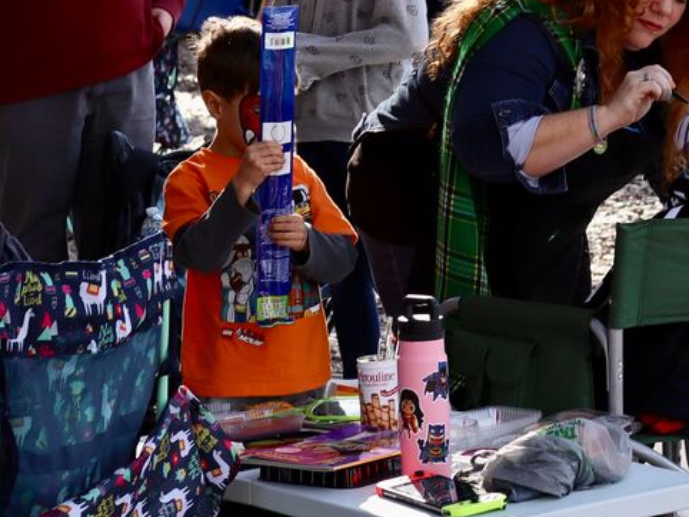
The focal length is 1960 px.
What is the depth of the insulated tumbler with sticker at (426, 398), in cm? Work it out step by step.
Endpoints: (421, 295), (426, 475)
Physical size ~ 29.3 cm
Size in pixels = sqrt((426 - 421)**2 + (475 - 295)**2) = 180 px
Distance = focal length * physical size / size in pixels = 1960 * 29.3 / 180 = 319.0 cm
